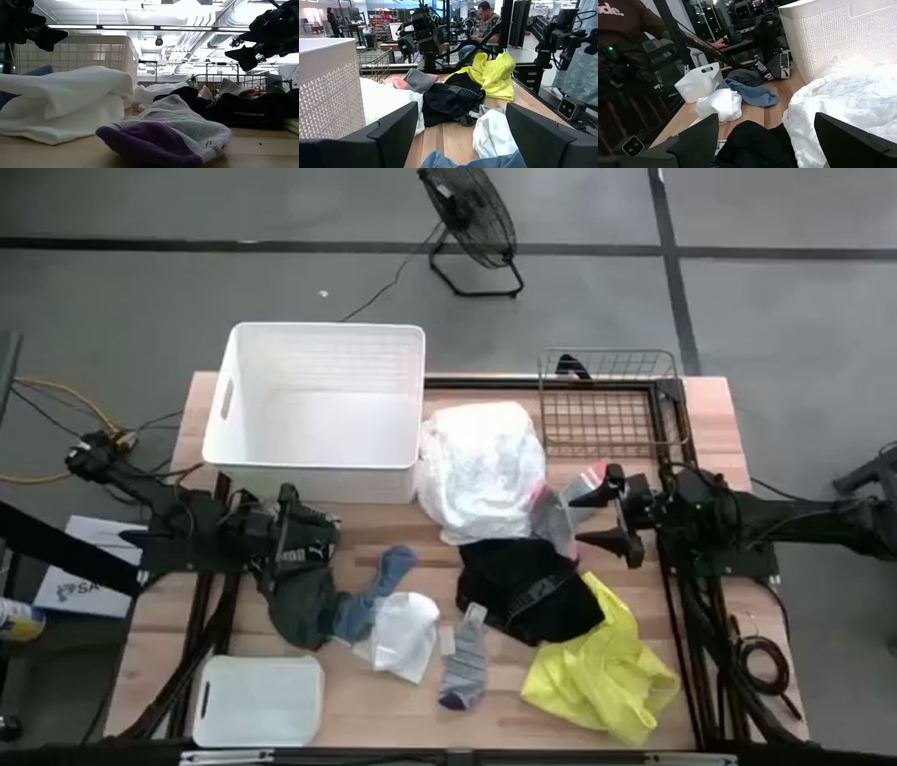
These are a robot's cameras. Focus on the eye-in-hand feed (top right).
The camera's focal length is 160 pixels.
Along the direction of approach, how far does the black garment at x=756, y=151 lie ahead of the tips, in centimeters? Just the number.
12.6
